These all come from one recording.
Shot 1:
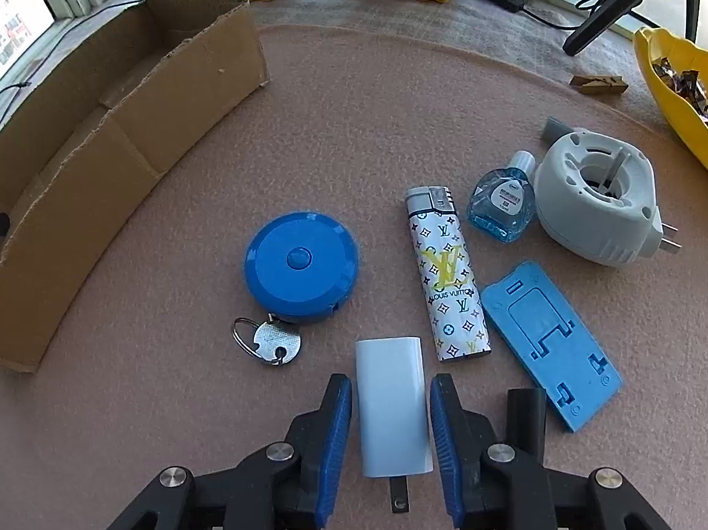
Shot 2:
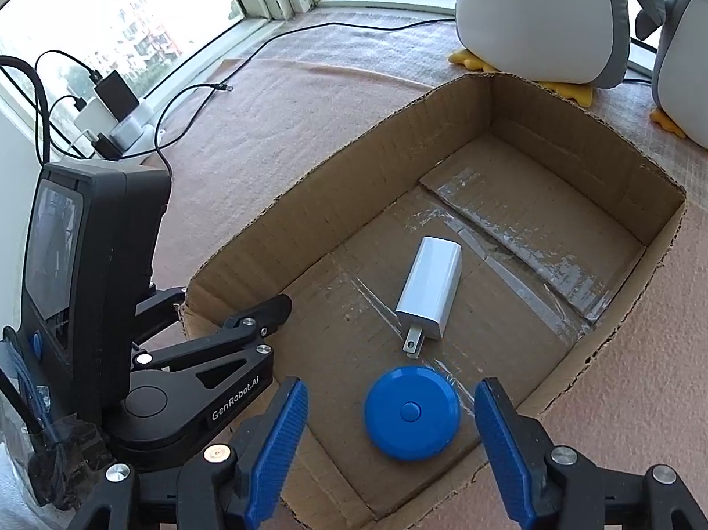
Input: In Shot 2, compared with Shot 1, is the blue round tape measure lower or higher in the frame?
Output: lower
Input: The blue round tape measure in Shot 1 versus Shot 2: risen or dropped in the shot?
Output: risen
